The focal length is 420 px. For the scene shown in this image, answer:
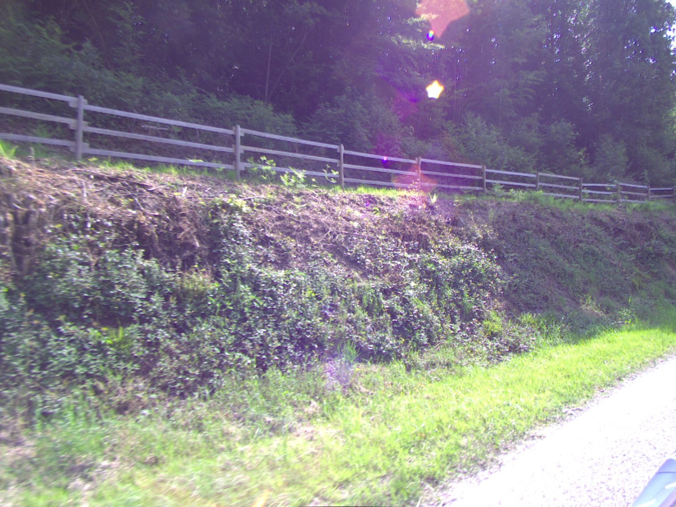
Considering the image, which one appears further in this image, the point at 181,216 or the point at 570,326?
the point at 570,326

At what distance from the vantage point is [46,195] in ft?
16.3

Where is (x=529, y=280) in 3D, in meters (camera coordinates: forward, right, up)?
(9.61, 4.42, -0.59)

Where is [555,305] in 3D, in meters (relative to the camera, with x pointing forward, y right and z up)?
(9.21, 4.82, -1.11)

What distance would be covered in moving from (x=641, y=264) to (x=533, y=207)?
12.7 feet

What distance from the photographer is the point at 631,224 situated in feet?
47.9

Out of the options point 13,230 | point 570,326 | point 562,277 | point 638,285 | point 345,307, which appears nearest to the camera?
point 13,230

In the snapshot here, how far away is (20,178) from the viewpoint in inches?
193

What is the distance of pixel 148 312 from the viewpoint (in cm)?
497

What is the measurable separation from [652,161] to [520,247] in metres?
25.8

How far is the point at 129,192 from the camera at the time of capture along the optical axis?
592cm

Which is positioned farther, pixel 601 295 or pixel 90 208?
pixel 601 295

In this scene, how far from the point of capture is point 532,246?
10760 mm

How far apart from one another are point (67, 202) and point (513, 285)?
27.7 ft

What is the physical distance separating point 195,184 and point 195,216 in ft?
2.90

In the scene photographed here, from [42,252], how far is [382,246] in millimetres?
5398

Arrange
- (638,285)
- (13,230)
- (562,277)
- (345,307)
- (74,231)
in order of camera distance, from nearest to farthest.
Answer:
(13,230) < (74,231) < (345,307) < (562,277) < (638,285)

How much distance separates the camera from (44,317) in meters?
4.36

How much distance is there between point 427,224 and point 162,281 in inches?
241

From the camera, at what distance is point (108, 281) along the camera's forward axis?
485cm

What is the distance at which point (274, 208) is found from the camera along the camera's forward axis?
24.3 ft

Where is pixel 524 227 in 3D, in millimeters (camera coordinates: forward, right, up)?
(11594, 5214, 715)
